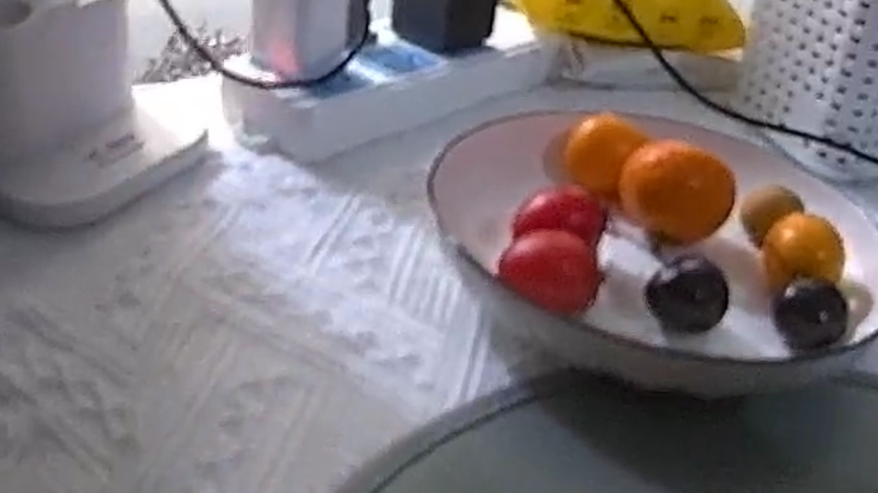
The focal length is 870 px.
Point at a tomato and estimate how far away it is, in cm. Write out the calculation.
Location: (553, 265)
Opposite edges: (510, 245), (597, 292)
Span in the image = √((597 - 510)² + (292 - 245)²) = 99 px
Actual span ≈ 3.1 cm
Distance = focal length · actual span / span in the image = 870 · 3.1 / 99 = 27.2 cm
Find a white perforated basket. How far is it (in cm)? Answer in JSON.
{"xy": [857, 50], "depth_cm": 37.7}
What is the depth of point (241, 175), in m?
0.34
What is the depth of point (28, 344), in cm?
24.3
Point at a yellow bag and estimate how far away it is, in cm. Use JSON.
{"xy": [685, 11], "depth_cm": 45.6}
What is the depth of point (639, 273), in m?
0.32
